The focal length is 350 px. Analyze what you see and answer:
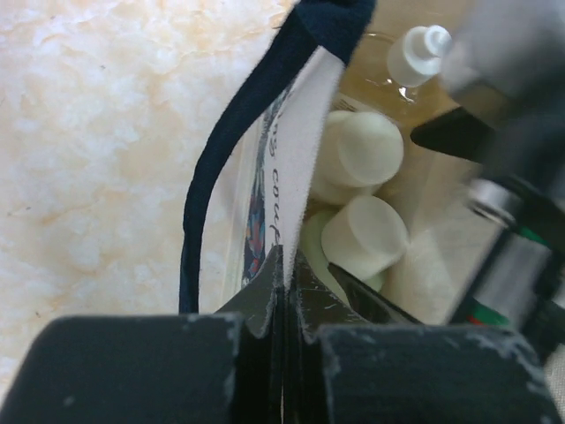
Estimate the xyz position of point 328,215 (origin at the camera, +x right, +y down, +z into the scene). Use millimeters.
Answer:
(29, 2, 240)

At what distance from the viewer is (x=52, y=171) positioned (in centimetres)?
30.1

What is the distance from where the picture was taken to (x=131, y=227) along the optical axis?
0.32 meters

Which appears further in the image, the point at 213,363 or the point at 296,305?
the point at 296,305

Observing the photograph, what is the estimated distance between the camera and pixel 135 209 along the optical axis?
1.045 feet

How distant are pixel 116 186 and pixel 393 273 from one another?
0.25 metres

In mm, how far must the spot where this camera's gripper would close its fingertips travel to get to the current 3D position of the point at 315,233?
88

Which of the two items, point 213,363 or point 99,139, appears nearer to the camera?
point 213,363

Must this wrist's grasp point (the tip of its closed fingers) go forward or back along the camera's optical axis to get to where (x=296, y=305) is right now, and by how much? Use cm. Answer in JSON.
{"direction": "back", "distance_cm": 6.3}

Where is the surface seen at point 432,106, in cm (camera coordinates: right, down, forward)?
(10.2, -7.5, 24.2)

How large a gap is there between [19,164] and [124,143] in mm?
86

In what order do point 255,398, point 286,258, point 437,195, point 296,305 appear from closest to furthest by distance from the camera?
point 255,398 → point 296,305 → point 286,258 → point 437,195

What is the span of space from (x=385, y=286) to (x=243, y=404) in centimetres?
21.4

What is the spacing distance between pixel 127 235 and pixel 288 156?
248 millimetres

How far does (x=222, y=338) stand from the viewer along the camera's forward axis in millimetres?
33

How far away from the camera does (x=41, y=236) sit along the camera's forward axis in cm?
29.6

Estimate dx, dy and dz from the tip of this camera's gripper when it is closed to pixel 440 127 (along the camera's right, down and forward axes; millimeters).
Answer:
(80, -64, 31)

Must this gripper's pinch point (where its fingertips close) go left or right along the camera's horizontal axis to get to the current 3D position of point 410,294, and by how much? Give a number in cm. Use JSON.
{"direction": "right", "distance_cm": 7.9}

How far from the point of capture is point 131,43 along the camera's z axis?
32.5 cm

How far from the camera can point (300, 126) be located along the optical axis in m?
0.11

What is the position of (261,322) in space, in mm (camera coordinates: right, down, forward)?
(-5, 23, 73)

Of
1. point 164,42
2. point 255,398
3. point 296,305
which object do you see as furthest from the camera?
point 164,42

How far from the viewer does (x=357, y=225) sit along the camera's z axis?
21.3cm

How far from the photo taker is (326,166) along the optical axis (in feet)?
0.71

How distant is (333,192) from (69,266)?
241 mm

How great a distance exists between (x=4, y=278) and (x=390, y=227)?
315 millimetres

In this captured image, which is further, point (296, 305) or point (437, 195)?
point (437, 195)
